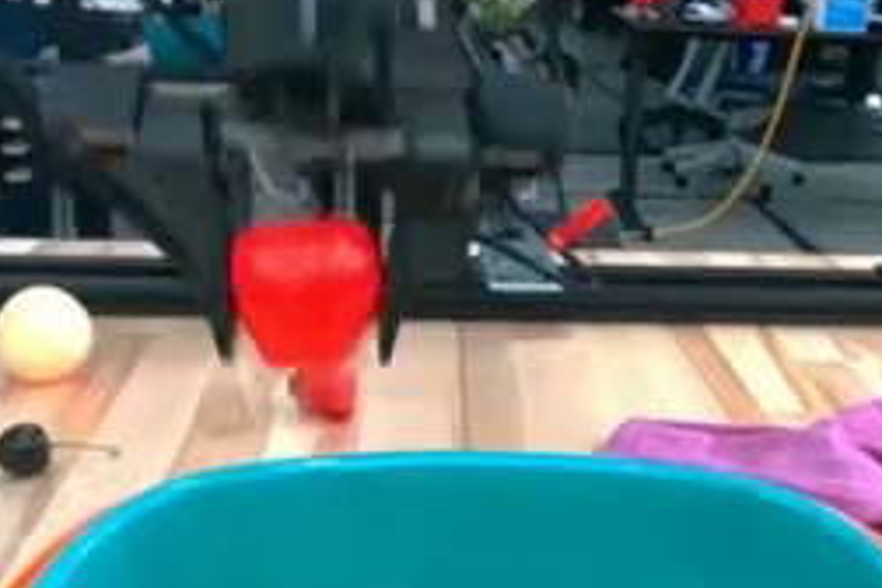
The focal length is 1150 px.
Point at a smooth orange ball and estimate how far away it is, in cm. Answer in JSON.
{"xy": [40, 330], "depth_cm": 61.6}
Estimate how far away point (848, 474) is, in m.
0.479
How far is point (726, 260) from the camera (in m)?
0.853
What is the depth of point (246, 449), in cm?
56.2
